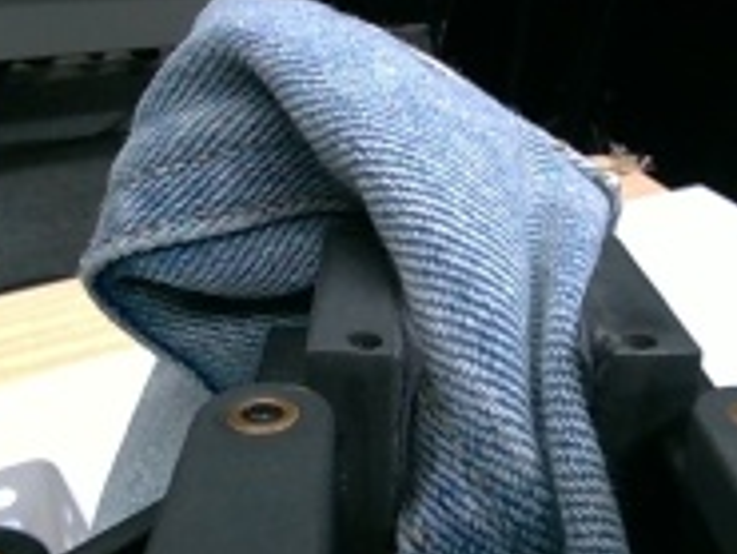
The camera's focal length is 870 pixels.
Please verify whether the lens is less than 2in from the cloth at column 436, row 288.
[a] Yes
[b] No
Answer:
[b] No
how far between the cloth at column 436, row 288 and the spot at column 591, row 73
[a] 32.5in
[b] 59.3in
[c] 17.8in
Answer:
[b] 59.3in
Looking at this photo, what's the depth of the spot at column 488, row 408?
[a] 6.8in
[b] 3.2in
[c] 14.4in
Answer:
[b] 3.2in
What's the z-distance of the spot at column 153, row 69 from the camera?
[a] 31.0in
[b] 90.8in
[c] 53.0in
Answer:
[b] 90.8in
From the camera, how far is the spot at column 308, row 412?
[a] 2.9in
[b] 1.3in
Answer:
[a] 2.9in
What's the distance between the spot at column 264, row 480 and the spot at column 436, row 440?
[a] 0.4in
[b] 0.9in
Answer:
[b] 0.9in
